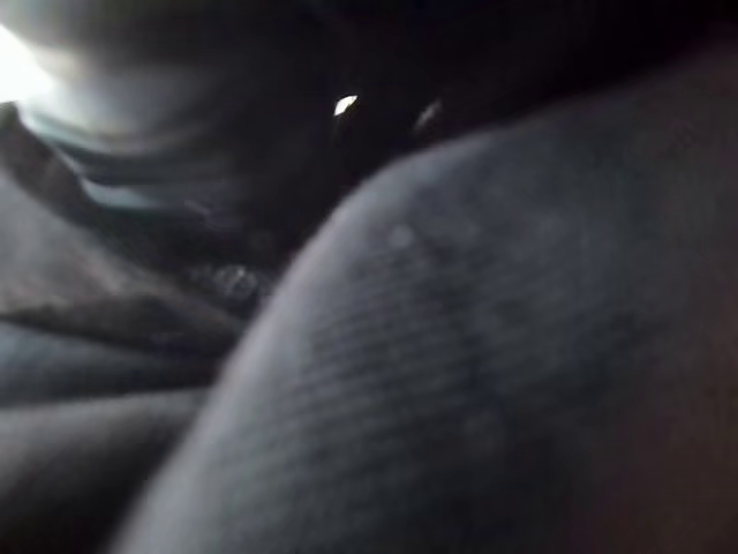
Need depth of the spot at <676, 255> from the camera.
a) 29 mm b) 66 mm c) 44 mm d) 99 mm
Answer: c
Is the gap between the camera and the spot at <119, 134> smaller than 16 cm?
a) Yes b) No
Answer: a
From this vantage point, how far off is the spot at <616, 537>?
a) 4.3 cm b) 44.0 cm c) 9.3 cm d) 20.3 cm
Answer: a
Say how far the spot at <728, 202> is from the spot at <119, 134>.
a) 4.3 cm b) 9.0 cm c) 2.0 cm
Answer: b
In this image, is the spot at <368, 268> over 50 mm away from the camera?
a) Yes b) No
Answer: b
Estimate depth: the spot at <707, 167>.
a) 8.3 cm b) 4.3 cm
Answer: b
